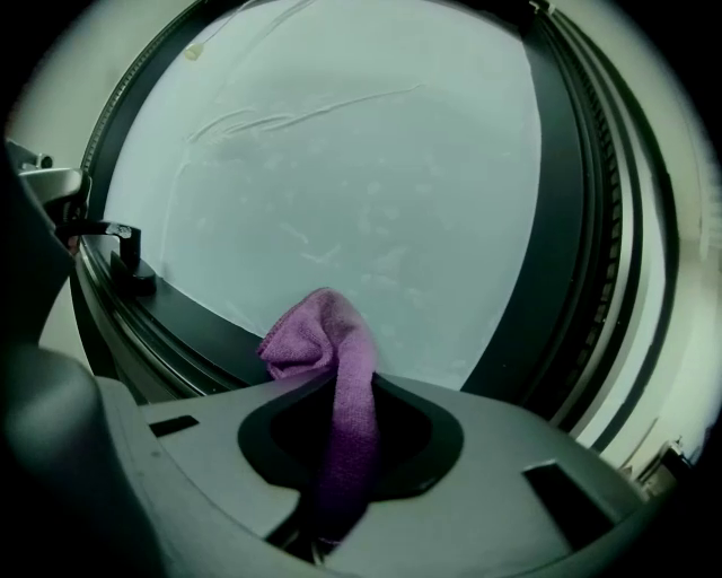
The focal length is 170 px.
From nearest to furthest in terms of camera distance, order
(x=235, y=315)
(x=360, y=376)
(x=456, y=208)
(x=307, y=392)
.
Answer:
(x=307, y=392) < (x=360, y=376) < (x=456, y=208) < (x=235, y=315)

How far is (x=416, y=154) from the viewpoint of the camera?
4.55 inches

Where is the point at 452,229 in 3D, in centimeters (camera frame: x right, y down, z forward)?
(7.4, -4.6, 12.5)

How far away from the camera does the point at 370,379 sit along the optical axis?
0.10m

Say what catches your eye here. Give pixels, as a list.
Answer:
- black window handle (125, 257)

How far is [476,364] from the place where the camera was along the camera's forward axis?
0.14m

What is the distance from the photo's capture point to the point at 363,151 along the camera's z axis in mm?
117

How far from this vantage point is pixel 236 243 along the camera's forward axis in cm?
13.2

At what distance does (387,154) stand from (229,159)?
0.498 feet

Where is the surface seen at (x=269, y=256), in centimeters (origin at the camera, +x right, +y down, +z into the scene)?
(-7.8, -2.5, 13.3)

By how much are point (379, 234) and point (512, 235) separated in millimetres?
124

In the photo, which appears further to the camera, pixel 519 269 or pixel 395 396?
pixel 519 269

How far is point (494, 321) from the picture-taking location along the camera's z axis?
0.14m

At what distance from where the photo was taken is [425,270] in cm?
13.1

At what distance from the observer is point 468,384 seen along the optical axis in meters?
0.14

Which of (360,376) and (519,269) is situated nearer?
(360,376)

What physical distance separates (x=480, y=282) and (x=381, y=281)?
0.09m

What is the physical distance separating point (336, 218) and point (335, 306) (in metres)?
0.07
